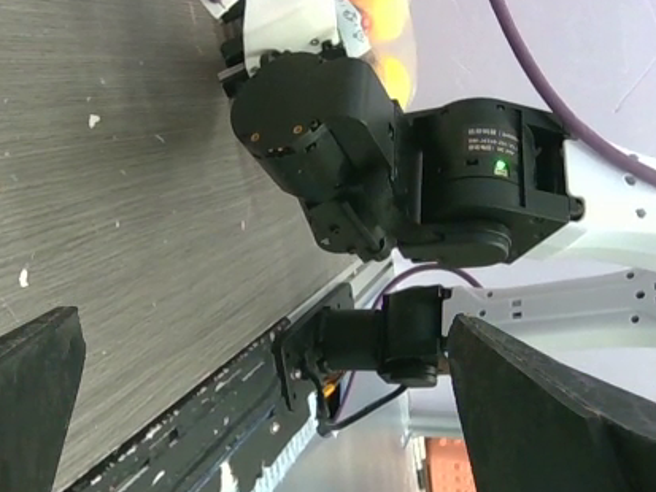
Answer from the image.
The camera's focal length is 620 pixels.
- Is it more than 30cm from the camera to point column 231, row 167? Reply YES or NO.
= YES
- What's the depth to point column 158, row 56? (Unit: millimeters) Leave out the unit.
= 421
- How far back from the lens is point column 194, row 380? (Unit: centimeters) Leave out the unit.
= 43.9
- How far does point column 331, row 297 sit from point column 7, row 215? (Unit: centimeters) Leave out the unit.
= 42.1
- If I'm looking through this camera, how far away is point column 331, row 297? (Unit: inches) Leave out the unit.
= 26.6
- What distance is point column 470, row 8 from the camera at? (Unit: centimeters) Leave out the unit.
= 81.5
